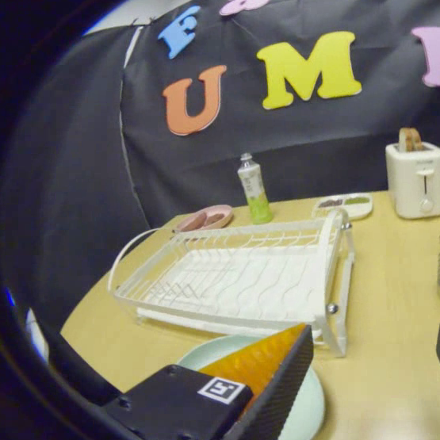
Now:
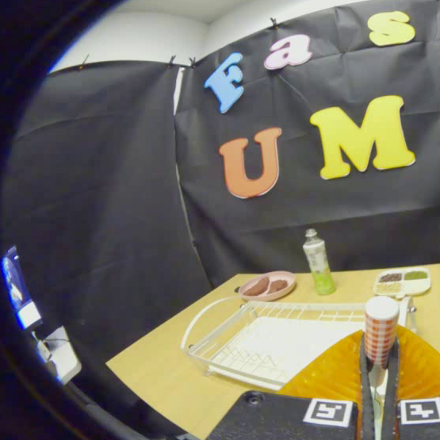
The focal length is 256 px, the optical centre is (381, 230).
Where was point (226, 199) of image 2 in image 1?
[167, 139]
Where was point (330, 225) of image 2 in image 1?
[270, 155]
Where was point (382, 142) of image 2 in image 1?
[329, 72]
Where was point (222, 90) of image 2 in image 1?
[174, 39]
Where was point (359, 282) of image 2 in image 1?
[297, 210]
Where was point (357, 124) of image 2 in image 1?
[305, 56]
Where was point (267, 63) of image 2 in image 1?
[223, 11]
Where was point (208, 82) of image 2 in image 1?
[162, 34]
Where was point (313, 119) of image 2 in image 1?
[260, 54]
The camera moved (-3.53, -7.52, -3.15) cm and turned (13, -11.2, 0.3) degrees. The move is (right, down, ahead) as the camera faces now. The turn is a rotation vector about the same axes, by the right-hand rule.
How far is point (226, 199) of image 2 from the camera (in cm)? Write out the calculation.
Match in image 1: (167, 139)
Lens distortion: too large to triangulate
Depth ≈ 92.7 cm
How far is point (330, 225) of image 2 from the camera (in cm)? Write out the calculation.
Match in image 1: (270, 155)
Lens distortion: too large to triangulate
Depth ≈ 91.9 cm
